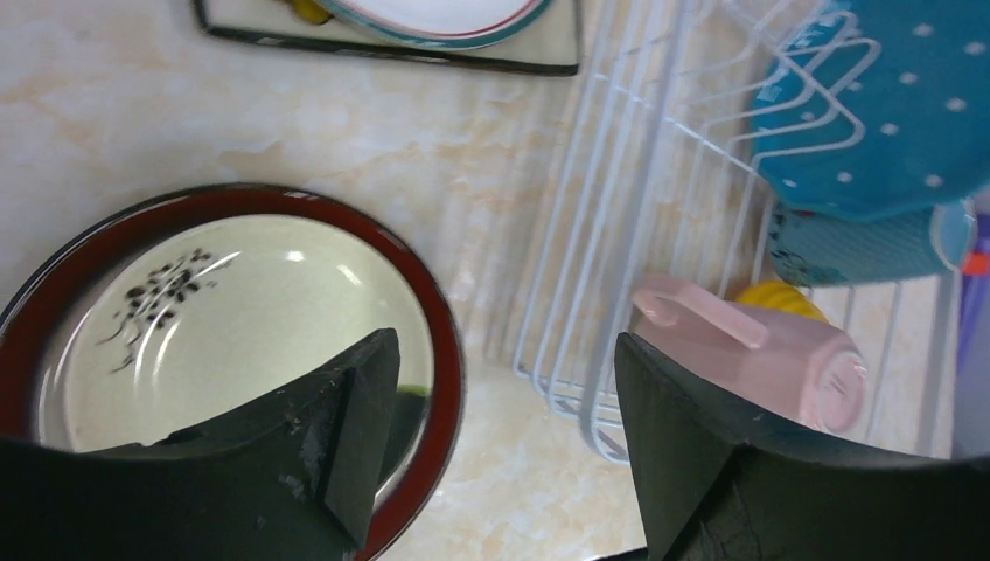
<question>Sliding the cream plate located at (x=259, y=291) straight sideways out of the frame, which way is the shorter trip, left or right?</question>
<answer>left</answer>
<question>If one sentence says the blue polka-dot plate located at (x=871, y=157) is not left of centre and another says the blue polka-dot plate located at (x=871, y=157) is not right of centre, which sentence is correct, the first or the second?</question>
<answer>the first</answer>
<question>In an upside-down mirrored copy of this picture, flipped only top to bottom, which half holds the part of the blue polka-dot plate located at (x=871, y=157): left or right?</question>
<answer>right</answer>
